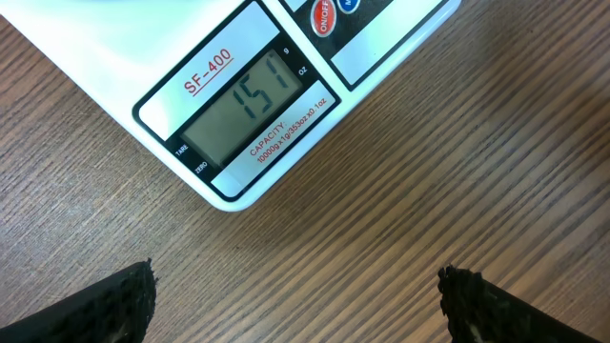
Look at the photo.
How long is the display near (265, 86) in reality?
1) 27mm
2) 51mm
2) 51mm
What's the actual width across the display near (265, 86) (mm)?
19mm.
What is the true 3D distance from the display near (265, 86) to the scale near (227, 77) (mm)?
16mm.
